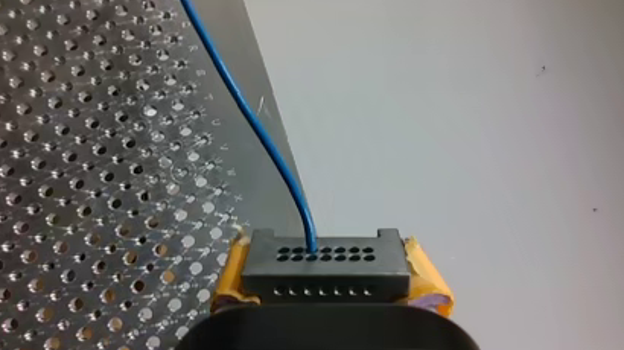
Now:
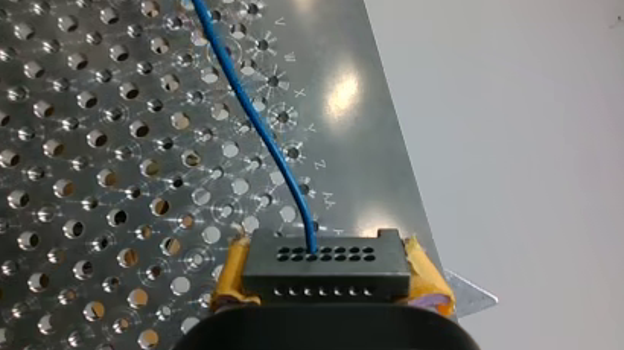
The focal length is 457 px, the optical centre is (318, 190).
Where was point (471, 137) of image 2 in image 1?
[368, 220]
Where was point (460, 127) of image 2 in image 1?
[360, 212]
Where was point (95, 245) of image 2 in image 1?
[90, 316]
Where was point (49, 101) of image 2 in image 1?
[56, 213]
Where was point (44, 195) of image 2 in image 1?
[54, 282]
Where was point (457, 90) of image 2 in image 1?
[357, 185]
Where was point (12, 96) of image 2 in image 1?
[30, 211]
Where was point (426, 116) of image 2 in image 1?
[335, 206]
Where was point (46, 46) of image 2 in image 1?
[53, 173]
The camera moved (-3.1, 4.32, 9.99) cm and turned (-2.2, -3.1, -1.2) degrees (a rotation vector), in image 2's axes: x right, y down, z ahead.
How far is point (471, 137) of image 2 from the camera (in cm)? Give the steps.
Match in image 1: (368, 220)
Lens distortion: small
With the camera's turn undone = (368, 220) rotated by (2.2, 3.1, 1.2) degrees = (393, 204)
Parallax in x = 393 − 471 = -78 px
Pixels from centre = 393 − 318 = 75 px
Depth = (focal length × move right − pixels from centre × move ahead) ÷ parallax = (457 × (-3.1) − 75 × 9.99) ÷ (-78) = (-1416.7 − 749.25) ÷ (-78) = -2165.95 ÷ (-78) = 27.8 cm
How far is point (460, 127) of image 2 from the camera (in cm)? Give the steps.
Match in image 1: (360, 212)
Lens distortion: small
With the camera's turn undone = (360, 212) rotated by (2.2, 3.1, 1.2) degrees = (385, 196)
Parallax in x = 385 − 460 = -75 px
Pixels from centre = 385 − 318 = 67 px
Depth = (focal length × move right − pixels from centre × move ahead) ÷ parallax = (457 × (-3.1) − 67 × 9.99) ÷ (-75) = (-1416.7 − 669.33) ÷ (-75) = -2086.03 ÷ (-75) = 27.8 cm
